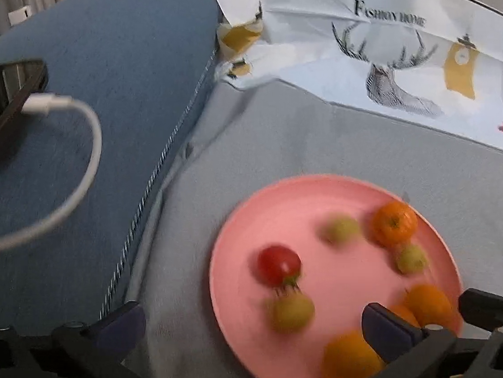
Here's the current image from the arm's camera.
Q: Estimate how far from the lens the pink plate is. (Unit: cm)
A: 28.1cm
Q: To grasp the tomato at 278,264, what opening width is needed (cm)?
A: 3.2cm
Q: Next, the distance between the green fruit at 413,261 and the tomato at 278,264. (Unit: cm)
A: 11.3cm
